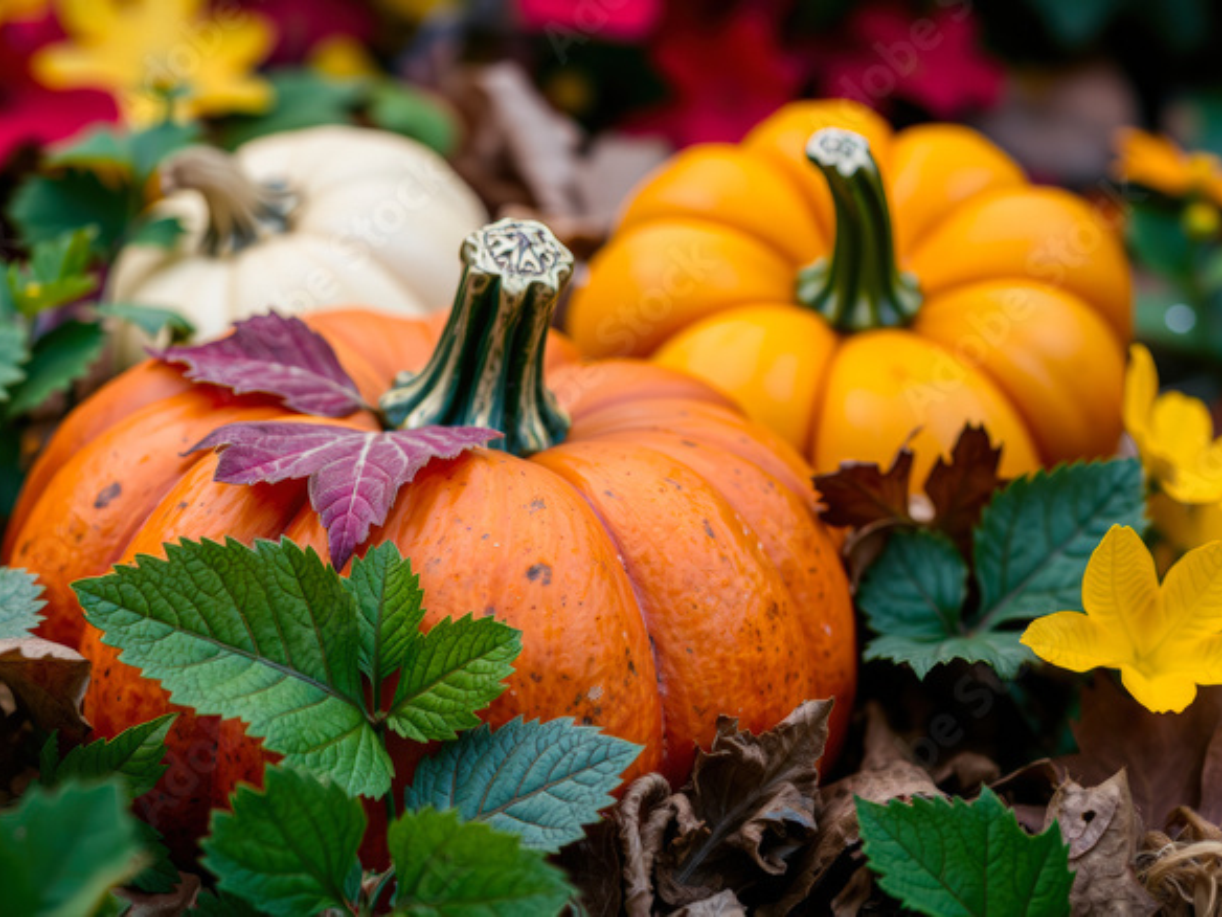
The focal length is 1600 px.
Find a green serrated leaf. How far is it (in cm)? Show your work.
Pixel: (250, 650)
Edge pixels: (120, 566), (388, 754)
Span in pixels = √((388 − 120)² + (754 − 566)²) = 327 px
Actual span ≈ 6.6 cm
Depth = focal length × actual span / span in pixels = 1600 × 6.6 / 327 = 32.3 cm
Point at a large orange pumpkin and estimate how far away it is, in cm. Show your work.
Pixel: (503, 534)
Edge pixels: (26, 490), (835, 553)
Span in pixels = √((835 − 26)² + (553 − 490)²) = 811 px
Actual span ≈ 18.7 cm
Depth = focal length × actual span / span in pixels = 1600 × 18.7 / 811 = 36.9 cm
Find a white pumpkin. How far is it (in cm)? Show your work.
Pixel: (304, 231)
Edge pixels: (116, 260), (484, 206)
Span in pixels = √((484 − 116)² + (260 − 206)²) = 372 px
Actual span ≈ 12.6 cm
Depth = focal length × actual span / span in pixels = 1600 × 12.6 / 372 = 54.2 cm
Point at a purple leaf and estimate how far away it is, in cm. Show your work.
Pixel: (337, 467)
Edge pixels: (189, 451), (499, 438)
Span in pixels = √((499 − 189)² + (451 − 438)²) = 310 px
Actual span ≈ 6.7 cm
Depth = focal length × actual span / span in pixels = 1600 × 6.7 / 310 = 34.6 cm
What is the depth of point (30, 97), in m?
0.60
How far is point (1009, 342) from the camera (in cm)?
47.7
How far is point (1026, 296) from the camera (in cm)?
48.5
